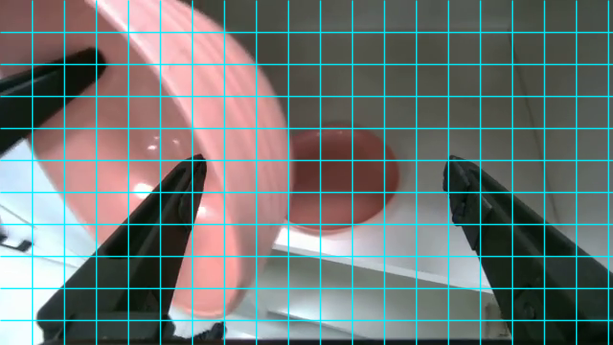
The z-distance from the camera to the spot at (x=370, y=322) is 52.7 centimeters.
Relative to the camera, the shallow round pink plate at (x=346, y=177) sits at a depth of 37.0 centimeters.
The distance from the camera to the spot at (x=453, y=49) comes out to 48.5 centimeters.
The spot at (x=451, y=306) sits 51.2 centimeters from the camera.
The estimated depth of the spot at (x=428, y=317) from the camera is 51.2 centimeters.
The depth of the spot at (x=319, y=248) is 32.5 centimeters.
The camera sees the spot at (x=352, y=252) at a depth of 31.5 centimeters.
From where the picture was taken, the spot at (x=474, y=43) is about 48.5 centimeters away.
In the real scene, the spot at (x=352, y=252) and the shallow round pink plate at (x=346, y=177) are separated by 9.2 centimeters, point to point.
